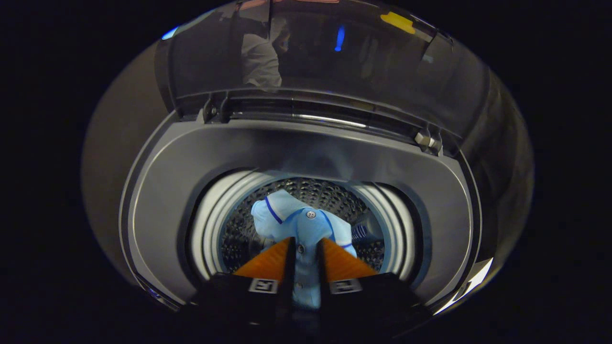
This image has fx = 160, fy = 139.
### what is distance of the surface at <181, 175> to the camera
Approx. 0.142 meters.

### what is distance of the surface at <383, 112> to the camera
Approx. 0.141 meters.

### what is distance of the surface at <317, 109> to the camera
Approx. 0.148 meters.

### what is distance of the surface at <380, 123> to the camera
Approx. 0.155 meters.

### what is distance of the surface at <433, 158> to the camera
Approx. 0.149 meters.

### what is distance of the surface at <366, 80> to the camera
Approx. 0.114 meters.

